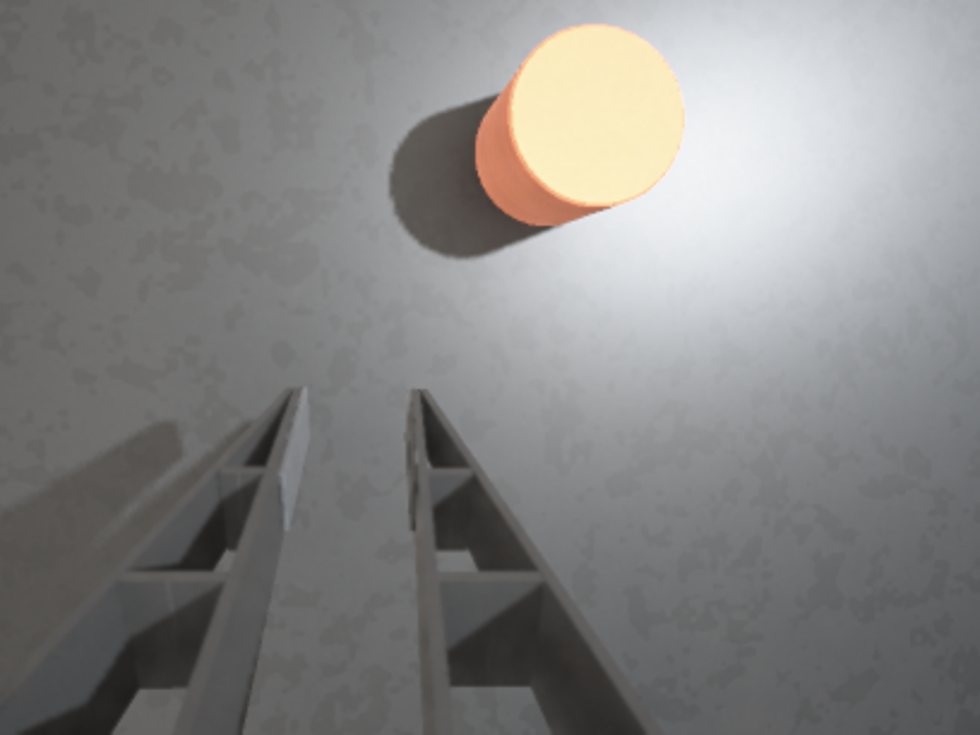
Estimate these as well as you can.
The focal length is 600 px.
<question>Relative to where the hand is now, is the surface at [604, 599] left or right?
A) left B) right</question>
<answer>B</answer>
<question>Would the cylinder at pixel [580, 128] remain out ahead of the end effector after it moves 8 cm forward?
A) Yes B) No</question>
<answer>B</answer>
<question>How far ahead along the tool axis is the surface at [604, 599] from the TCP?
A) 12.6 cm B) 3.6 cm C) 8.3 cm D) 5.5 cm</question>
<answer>B</answer>
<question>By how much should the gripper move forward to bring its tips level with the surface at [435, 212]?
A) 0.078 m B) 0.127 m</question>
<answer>A</answer>
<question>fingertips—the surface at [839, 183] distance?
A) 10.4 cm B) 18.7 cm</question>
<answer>B</answer>
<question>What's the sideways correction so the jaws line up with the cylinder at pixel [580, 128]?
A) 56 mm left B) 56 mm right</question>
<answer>B</answer>
